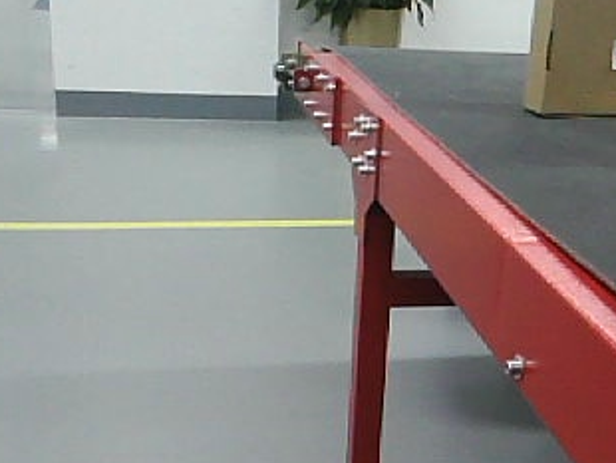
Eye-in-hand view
**How much distance separates the camera from the spot at pixel (199, 215)?**
3.11 meters

**What distance is the red-framed table at (585, 310) from the camera at?**
0.58 meters

**depth from camera for the spot at pixel (48, 450)**
1.82 meters

